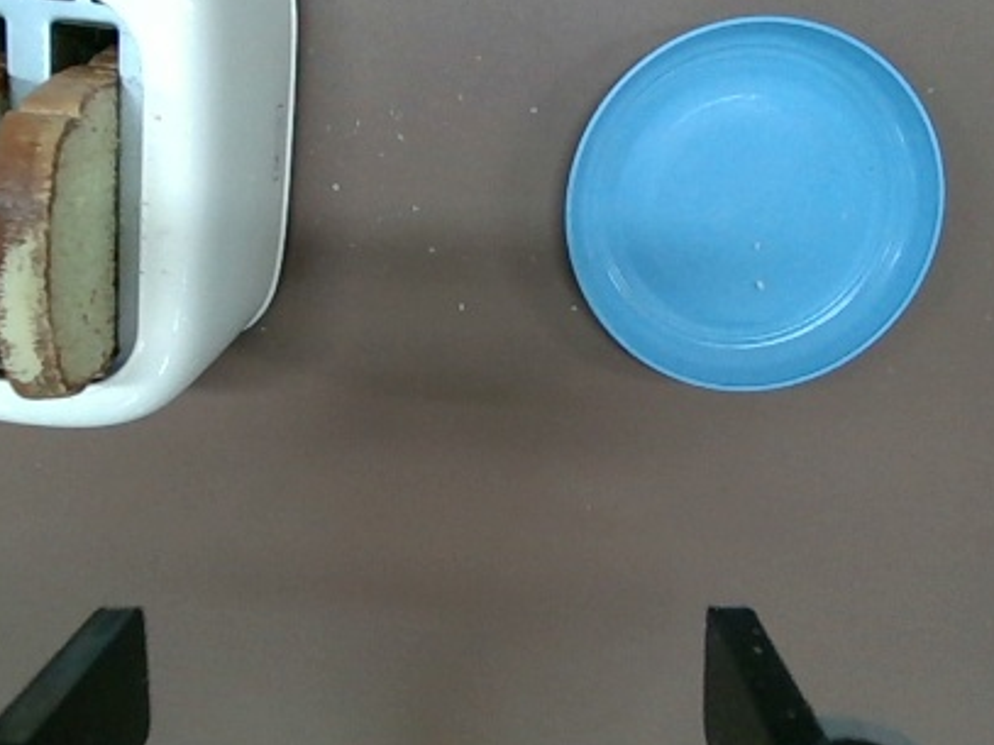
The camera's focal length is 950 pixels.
(1) Turning the image 90 degrees counterclockwise, in which half would the blue plate at (755, 186) land, top or bottom?
Solution: Top.
(2) Imagine arms parked at each side of the frame. Which arm, left or right, would need to stretch more to reach the blue plate at (755, 186)?
Solution: Left.
